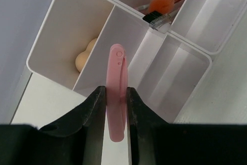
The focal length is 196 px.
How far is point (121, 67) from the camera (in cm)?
13.8
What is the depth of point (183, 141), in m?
0.032
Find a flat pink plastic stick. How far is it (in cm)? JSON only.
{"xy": [117, 62], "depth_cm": 13.8}
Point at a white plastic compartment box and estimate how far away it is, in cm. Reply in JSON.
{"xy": [51, 26], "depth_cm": 19.1}
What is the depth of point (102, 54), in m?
0.206
